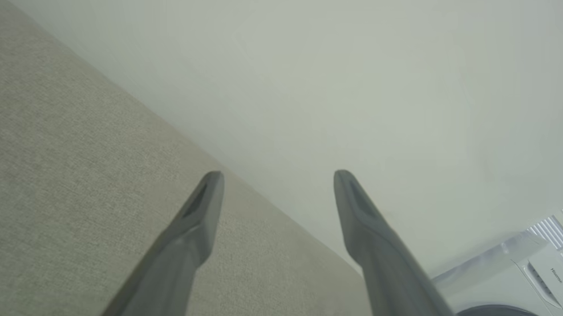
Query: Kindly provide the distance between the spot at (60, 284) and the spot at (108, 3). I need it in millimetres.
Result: 501 mm
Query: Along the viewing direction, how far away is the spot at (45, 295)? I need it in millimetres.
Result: 171 mm
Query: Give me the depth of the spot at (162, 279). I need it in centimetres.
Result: 6.7 cm
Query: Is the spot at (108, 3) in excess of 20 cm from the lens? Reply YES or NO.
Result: YES
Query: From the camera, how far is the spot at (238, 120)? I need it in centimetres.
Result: 64.5 cm
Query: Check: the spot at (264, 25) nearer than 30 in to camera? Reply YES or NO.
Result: YES
